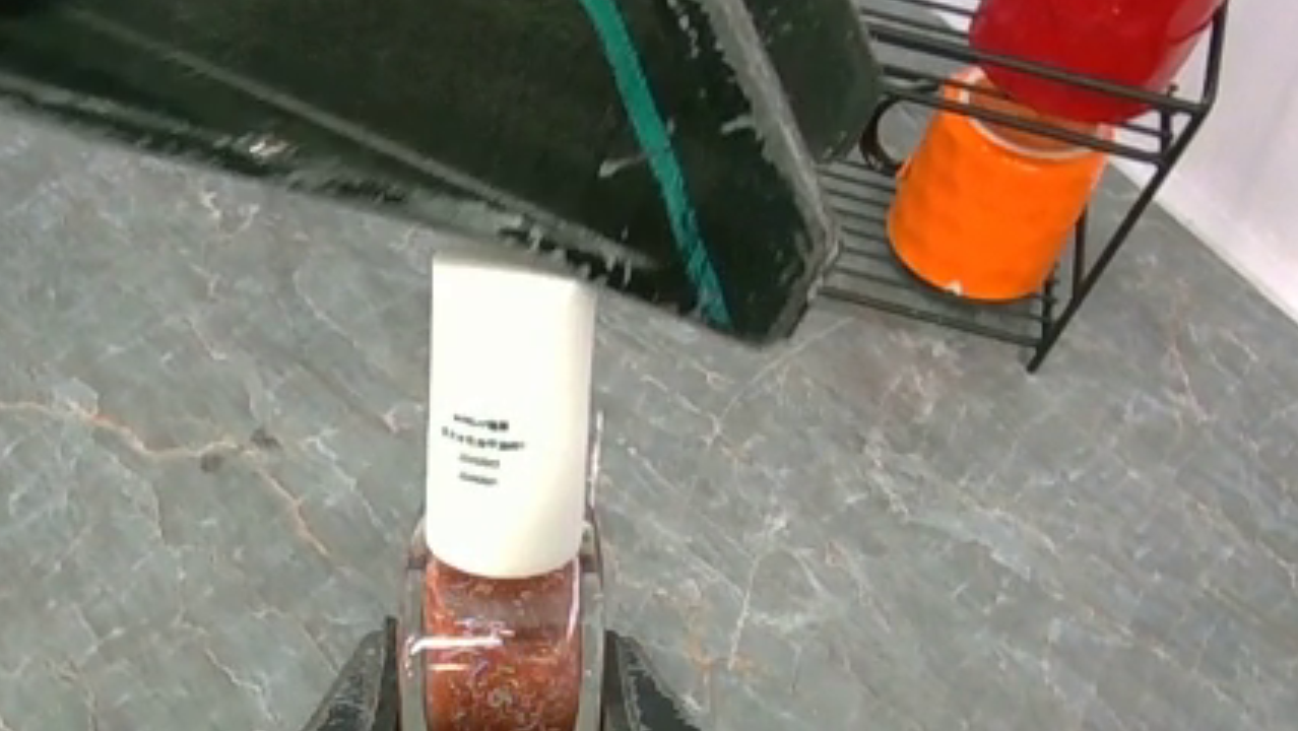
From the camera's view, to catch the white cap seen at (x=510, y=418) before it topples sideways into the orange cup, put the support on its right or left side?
right
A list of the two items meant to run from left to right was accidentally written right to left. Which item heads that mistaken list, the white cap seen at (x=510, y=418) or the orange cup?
the orange cup
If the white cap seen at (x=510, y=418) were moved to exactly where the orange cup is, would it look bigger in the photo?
no
